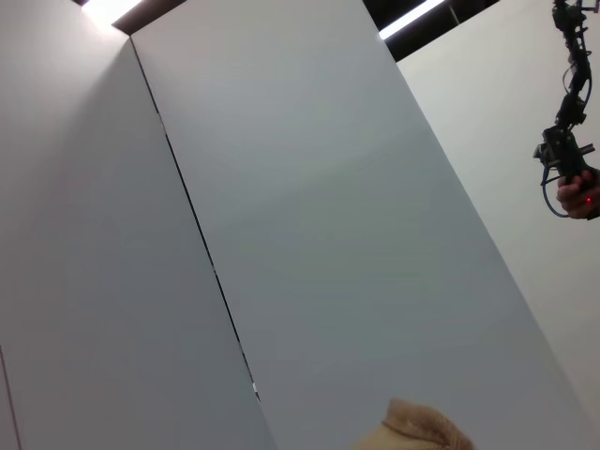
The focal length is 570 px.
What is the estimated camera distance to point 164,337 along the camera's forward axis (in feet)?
2.570

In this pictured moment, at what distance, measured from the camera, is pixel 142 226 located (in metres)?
0.862

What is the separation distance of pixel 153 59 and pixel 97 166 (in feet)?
1.199

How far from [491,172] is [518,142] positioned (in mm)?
139

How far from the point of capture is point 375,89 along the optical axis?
3.012ft

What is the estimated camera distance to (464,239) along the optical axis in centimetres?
82.3

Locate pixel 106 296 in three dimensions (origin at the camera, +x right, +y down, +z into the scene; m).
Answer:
(-0.235, 0.087, 0.722)

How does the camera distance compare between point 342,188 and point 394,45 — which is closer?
point 342,188

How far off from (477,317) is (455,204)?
6.46 inches

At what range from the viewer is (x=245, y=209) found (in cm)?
97.8

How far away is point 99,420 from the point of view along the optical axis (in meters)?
0.620

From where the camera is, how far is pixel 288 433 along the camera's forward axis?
0.881 meters

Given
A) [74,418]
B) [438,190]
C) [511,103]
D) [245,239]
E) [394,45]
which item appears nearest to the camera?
[74,418]

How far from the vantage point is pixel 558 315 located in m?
1.956

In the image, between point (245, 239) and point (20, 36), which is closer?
point (20, 36)

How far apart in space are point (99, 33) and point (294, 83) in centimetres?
37.0

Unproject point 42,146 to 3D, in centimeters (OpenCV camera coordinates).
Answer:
(-32.7, -10.6, 75.0)

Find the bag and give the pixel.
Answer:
(417,429)
